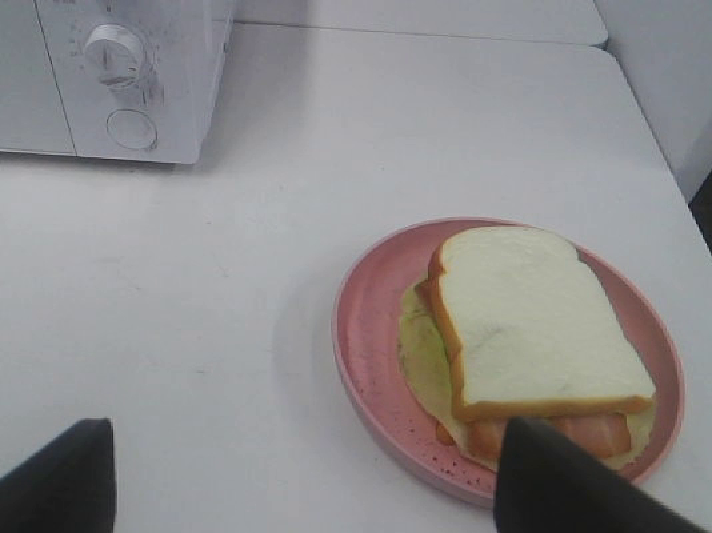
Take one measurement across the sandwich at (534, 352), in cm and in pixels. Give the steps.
Real size ≈ 12.6 cm
Endpoints: (427, 410), (612, 311)
Apparent size = sqrt((612 - 427)^2 + (410 - 311)^2) = 210 px
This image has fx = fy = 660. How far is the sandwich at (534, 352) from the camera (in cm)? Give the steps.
Distance = focal length * real size / apparent size = 660 * 12.6 / 210 = 39.6 cm
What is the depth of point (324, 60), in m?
0.642
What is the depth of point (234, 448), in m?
0.385
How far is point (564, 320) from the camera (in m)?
0.393
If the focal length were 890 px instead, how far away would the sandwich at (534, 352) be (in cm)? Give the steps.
Distance = focal length * real size / apparent size = 890 * 12.6 / 210 = 53.4 cm
